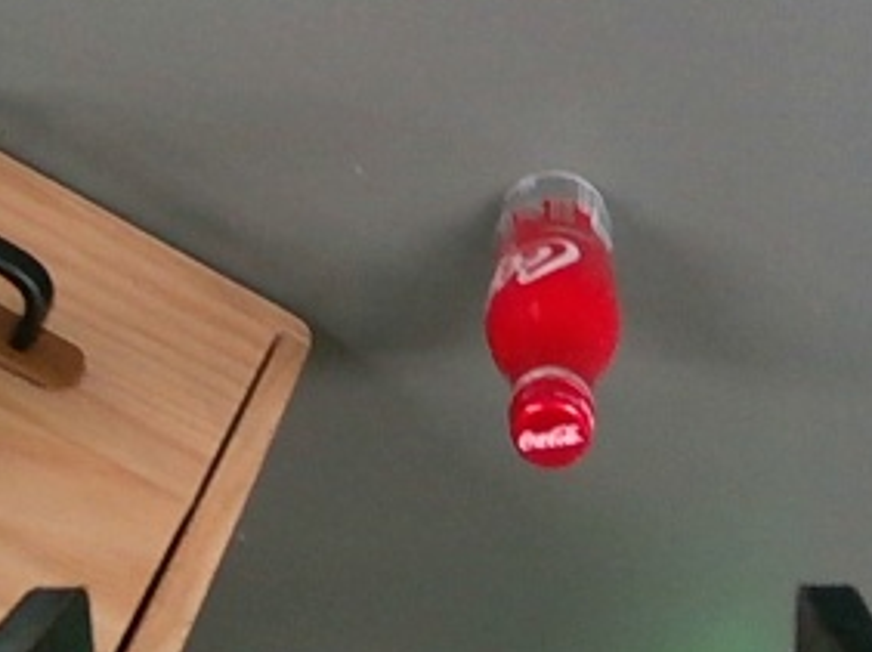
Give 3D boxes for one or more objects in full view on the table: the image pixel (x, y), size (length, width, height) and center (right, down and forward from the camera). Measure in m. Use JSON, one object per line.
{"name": "red Coca-Cola bottle", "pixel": [551, 307], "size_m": [0.049, 0.036, 0.185], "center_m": [0.046, -0.015, 0.468]}

